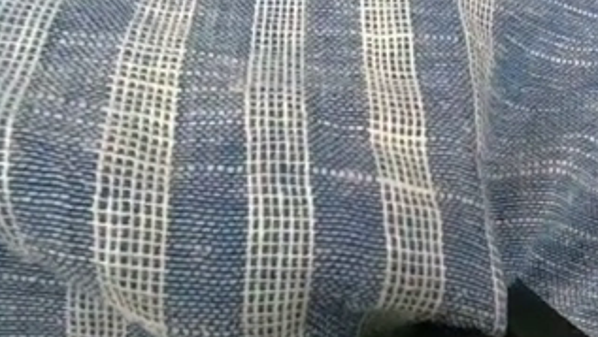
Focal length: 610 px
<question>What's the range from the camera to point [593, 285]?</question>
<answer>Estimated at 10 cm.</answer>
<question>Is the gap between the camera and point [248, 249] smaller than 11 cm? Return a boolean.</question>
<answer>True</answer>
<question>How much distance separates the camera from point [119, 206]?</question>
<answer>Estimated at 8 cm.</answer>
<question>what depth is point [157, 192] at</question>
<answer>Somewhere near 8 cm.</answer>
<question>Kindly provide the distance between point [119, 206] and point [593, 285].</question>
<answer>Looks like 8 cm.</answer>
